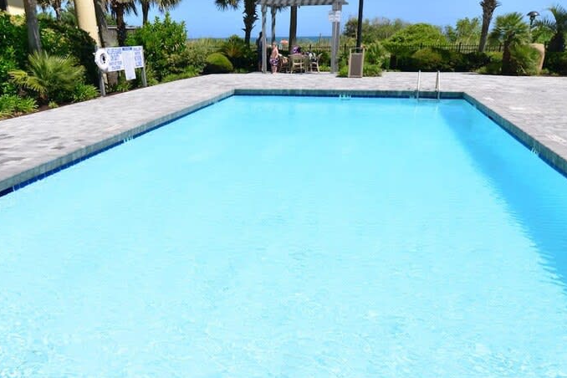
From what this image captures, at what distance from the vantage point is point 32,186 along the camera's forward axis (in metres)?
7.32

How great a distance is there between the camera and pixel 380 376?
11.8ft

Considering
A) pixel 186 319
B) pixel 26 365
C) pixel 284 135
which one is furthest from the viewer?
pixel 284 135

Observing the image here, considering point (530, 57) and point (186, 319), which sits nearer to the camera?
point (186, 319)

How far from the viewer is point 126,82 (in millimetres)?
18413

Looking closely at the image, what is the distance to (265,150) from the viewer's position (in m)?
10.6

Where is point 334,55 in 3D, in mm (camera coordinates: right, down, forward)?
(2353, -6312, 24468)

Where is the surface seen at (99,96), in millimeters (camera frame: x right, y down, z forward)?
(-6066, -3002, 16132)

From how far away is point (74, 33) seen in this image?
16.3 m

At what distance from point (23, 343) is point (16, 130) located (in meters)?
7.86

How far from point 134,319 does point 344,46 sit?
29181 millimetres

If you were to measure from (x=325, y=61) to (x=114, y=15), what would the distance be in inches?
456

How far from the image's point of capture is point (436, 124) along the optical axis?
13354 millimetres

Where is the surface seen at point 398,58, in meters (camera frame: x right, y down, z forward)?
(5.66, -6.39, 25.64)

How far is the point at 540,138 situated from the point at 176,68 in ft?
59.9

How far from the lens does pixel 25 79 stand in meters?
13.2

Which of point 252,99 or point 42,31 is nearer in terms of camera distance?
point 42,31

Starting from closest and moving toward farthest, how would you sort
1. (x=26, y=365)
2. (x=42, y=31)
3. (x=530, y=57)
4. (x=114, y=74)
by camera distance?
(x=26, y=365), (x=42, y=31), (x=114, y=74), (x=530, y=57)

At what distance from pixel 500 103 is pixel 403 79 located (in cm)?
720

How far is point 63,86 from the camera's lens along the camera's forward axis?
46.0 feet

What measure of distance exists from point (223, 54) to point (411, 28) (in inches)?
1192

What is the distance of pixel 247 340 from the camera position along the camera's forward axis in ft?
13.2

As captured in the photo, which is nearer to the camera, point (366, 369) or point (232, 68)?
point (366, 369)
